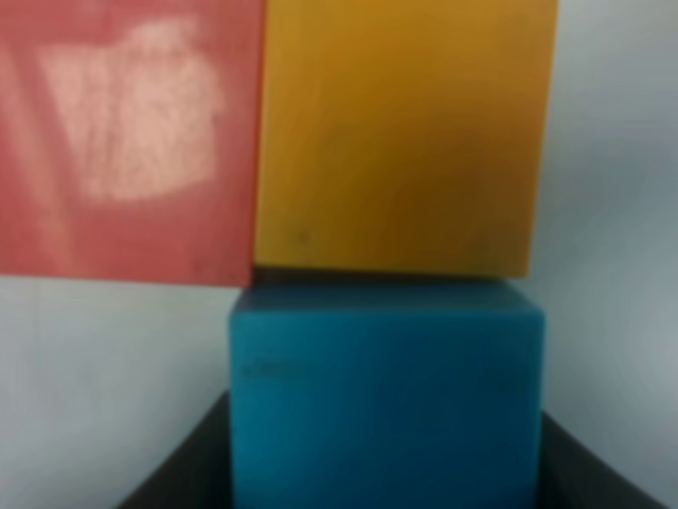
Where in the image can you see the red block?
(127,139)

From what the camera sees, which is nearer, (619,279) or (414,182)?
(414,182)

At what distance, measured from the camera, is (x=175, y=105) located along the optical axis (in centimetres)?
8.6

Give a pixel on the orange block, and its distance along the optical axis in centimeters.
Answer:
[403, 139], 8.9 centimeters

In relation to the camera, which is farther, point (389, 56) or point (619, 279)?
point (619, 279)

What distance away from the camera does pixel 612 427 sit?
0.114m

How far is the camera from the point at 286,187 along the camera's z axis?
8.8 centimetres

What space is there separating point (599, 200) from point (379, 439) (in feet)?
0.258

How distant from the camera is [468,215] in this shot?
0.091 metres

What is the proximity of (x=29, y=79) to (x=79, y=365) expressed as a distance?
0.211 feet

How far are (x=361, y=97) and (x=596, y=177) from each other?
0.232 ft

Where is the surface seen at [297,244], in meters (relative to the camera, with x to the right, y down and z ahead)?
(-0.006, -0.002, 0.089)

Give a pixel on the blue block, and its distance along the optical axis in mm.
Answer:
(388, 391), 87 mm

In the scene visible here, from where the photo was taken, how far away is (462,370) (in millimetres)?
86

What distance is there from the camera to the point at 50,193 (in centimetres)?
8.6

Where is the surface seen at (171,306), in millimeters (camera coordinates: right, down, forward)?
(-34, 10, 129)

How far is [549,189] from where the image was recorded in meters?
0.135

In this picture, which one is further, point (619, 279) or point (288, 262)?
point (619, 279)

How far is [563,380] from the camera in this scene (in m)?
0.140

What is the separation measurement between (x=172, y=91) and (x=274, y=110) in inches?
0.55
